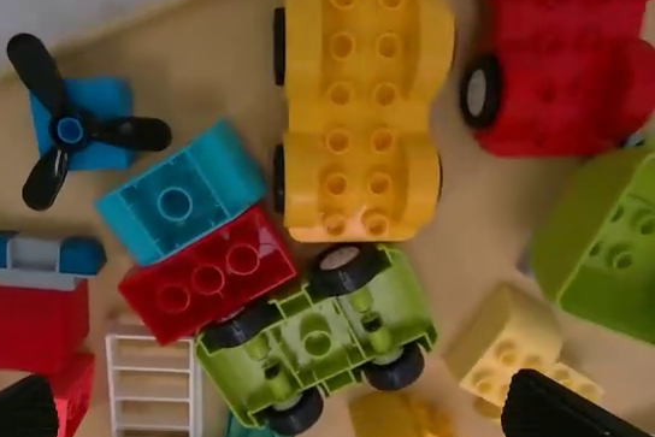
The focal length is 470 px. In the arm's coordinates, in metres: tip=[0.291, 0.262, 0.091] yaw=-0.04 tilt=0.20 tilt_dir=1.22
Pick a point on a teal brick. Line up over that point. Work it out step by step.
Teal brick: pixel (180, 193)
Spot straight below the gripper: (267, 256)
Gap right in the picture ≈ -0.031 m
Gap up in the picture ≈ 0.026 m
Picture right, in the arm's axes = (cos(yaw), sin(yaw)) = (cos(-0.04), sin(-0.04)) = (0.999, -0.040)
Picture up, in the arm's axes = (-sin(yaw), cos(yaw)) = (0.040, 0.999)
Move = gap right × picture right + gap up × picture up = -0.031 × (0.999, -0.040) + 0.026 × (0.040, 0.999) = (-0.030, 0.027) m
Target = tip + move = (0.291, 0.262) + (-0.030, 0.027) = (0.261, 0.289) m
Length of the move = √((-0.030)² + 0.027²) = 0.040 m
Already lined up (within 0.02 m)? 0.040 ≥ 0.02, so no
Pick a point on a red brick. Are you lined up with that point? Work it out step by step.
Red brick: pixel (207, 276)
Spot straight below the gripper: (267, 256)
Gap right in the picture ≈ -0.023 m
Gap up in the picture ≈ -0.007 m
Picture right, in the arm's axes = (cos(yaw), sin(yaw)) = (cos(-0.04), sin(-0.04)) = (0.999, -0.040)
Picture up, in the arm's axes = (-sin(yaw), cos(yaw)) = (0.040, 0.999)
Move = gap right × picture right + gap up × picture up = -0.023 × (0.999, -0.040) + (-0.007) × (0.040, 0.999) = (-0.023, -0.006) m
Target = tip + move = (0.291, 0.262) + (-0.023, -0.006) = (0.268, 0.256) m
Length of the move = √((-0.023)² + (-0.006)²) = 0.024 m
Lined up (within 0.02 m)? 0.024 ≥ 0.02, so no
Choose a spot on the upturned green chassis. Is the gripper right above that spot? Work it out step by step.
Upturned green chassis: pixel (317, 343)
Spot straight below the gripper: (267, 256)
Gap right in the picture ≈ 0.022 m
Gap up in the picture ≈ -0.042 m
Picture right, in the arm's axes = (cos(yaw), sin(yaw)) = (cos(-0.04), sin(-0.04)) = (0.999, -0.040)
Picture up, in the arm's axes = (-sin(yaw), cos(yaw)) = (0.040, 0.999)
Move = gap right × picture right + gap up × picture up = 0.022 × (0.999, -0.040) + (-0.042) × (0.040, 0.999) = (0.020, -0.043) m
Target = tip + move = (0.291, 0.262) + (0.020, -0.043) = (0.311, 0.219) m
Length of the move = √(0.020² + (-0.043)²) = 0.047 m
Lined up (within 0.02 m)? 0.047 ≥ 0.02, so no
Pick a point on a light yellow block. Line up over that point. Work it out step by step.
Light yellow block: pixel (511, 346)
Spot straight below the gripper: (267, 256)
Gap right in the picture ≈ 0.109 m
Gap up in the picture ≈ -0.049 m
Picture right, in the arm's axes = (cos(yaw), sin(yaw)) = (cos(-0.04), sin(-0.04)) = (0.999, -0.040)
Picture up, in the arm's axes = (-sin(yaw), cos(yaw)) = (0.040, 0.999)
Move = gap right × picture right + gap up × picture up = 0.109 × (0.999, -0.040) + (-0.049) × (0.040, 0.999) = (0.107, -0.053) m
Target = tip + move = (0.291, 0.262) + (0.107, -0.053) = (0.398, 0.209) m
Length of the move = √(0.107² + (-0.053)²) = 0.119 m
Already lined up (within 0.02 m)? 0.119 ≥ 0.02, so no
